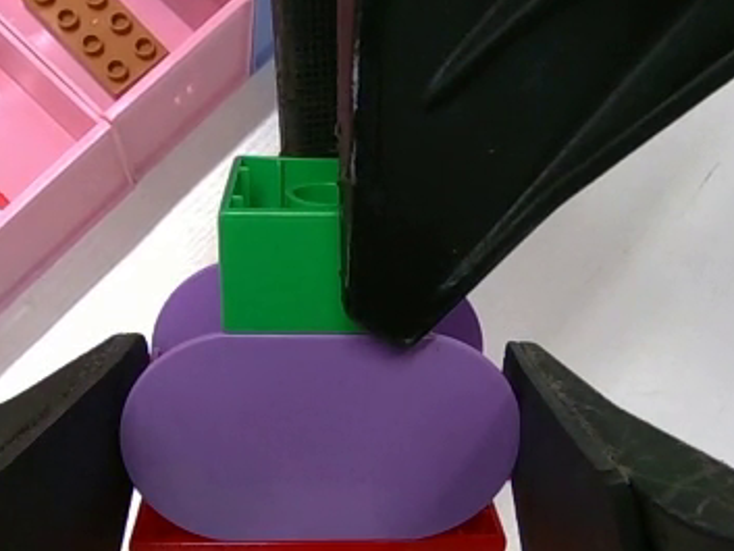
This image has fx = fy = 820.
camera distance: the surface at (543, 181) less than the surface at (3, 531)? No
Give me the range from the camera to the surface at (358, 140). Reply in plain English. 10.2 cm.
For the surface at (695, 275) and the surface at (9, 462), which is farther from the camera? Reply in plain English. The surface at (695, 275), by depth.
Along the viewing direction, how far away is the surface at (300, 23)? Reply in plain English. I'd estimate 13.3 cm.
Let me check the distance from the surface at (9, 462) to the surface at (80, 258). Reply in plain English. 27.8 cm
